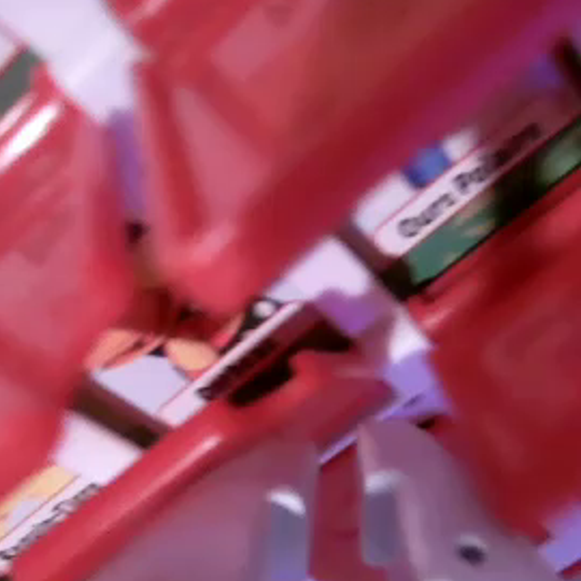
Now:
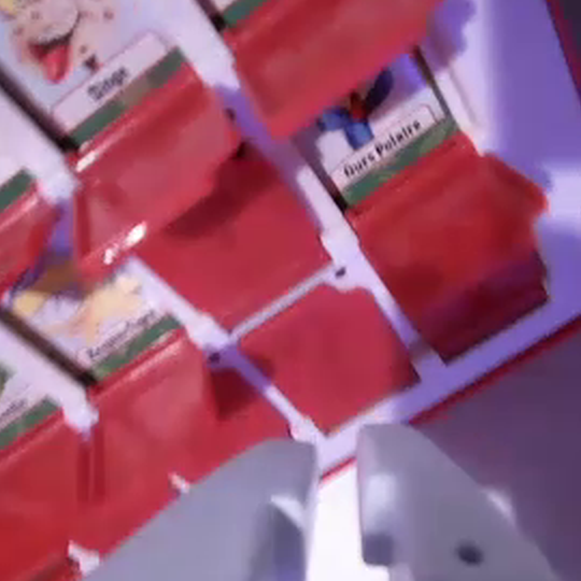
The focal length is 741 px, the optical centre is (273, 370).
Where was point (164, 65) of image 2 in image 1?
[11, 76]
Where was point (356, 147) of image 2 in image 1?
[420, 187]
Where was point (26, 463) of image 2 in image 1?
out of view
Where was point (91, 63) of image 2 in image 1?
out of view
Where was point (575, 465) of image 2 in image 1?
out of view
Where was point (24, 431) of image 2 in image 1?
out of view
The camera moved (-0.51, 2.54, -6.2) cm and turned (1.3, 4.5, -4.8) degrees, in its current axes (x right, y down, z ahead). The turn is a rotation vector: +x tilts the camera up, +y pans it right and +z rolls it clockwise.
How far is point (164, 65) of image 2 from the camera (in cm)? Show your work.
Match in image 1: (11, 76)
Lens distortion: small
Corrected for the turn = (11, 76) rotated by (-1.3, -4.5, 4.8) degrees = (-28, 63)
Disparity in x = -28 - 164 = -192 px
Pixels from centre = -28 - 273 = -301 px
Depth = (focal length · move right - pixels from centre · move ahead) / disparity = (741 · (-0.51) - (-301) · (-6.2)) / (-192) = (-377.91 - 1866.2) / (-192) = -2244.11 / (-192) = 11.7 cm
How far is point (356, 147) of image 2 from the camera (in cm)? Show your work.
Match in image 1: (420, 187)
Lens distortion: small
Corrected for the turn = (420, 187) rotated by (-1.3, -4.5, 4.8) degrees = (374, 217)
Disparity in y = 217 - 147 = 70 px
Pixels from centre = 217 - 370 = -153 px
Depth = (focal length · move down - pixels from centre · move ahead) / disparity = (741 · 2.54 - (-153) · (-6.2)) / 70 = (1882.14 - 948.6) / 70 = 933.54 / 70 = 13.3 cm
